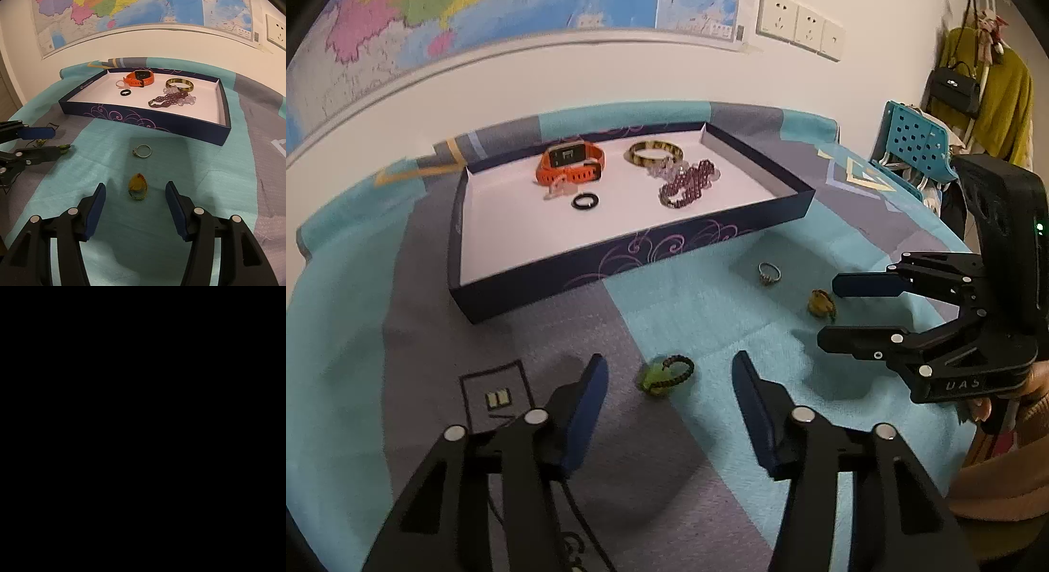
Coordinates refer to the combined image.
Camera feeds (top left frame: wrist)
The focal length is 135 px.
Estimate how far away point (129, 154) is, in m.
0.159
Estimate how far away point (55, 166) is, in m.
0.162
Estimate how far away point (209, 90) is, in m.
0.242
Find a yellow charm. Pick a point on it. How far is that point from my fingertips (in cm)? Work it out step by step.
Where the fingertips would meet: pixel (135, 189), depth ≈ 12.9 cm
Yellow charm: pixel (137, 187), depth ≈ 12.3 cm
Ahead = object depth − fingertip depth = 12.3 − 12.9 = -0.6 cm
Right of the fingertips ≈ 0.1 cm
Down from the fingertips ≈ -0.4 cm
Straight-line distance = √(ahead² + right² + down²) = √((-0.6)² + 0.1² + (-0.4)²) = 0.7 cm
